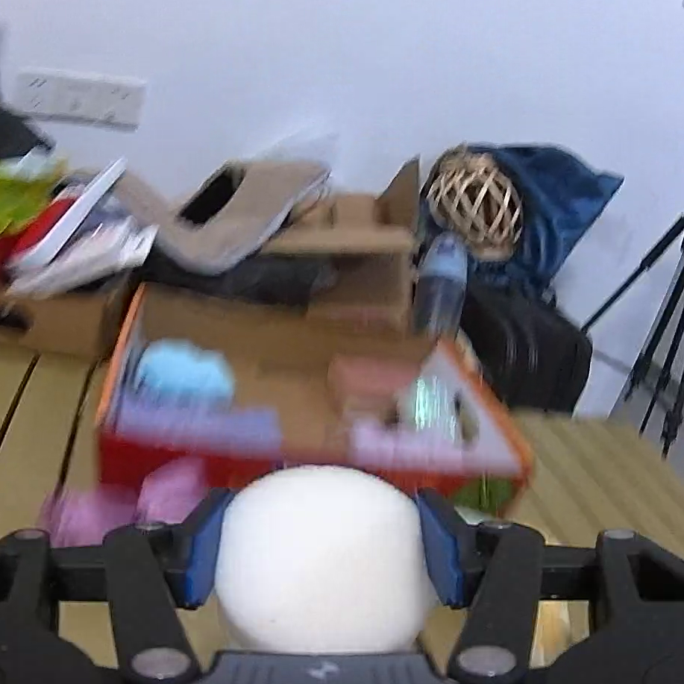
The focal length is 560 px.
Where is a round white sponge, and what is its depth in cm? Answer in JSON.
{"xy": [322, 555], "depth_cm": 11.0}
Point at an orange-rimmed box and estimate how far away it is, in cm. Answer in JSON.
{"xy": [277, 353], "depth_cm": 57.7}
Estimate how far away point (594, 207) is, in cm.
95.9
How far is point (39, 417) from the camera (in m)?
0.420
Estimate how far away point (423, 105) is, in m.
1.019
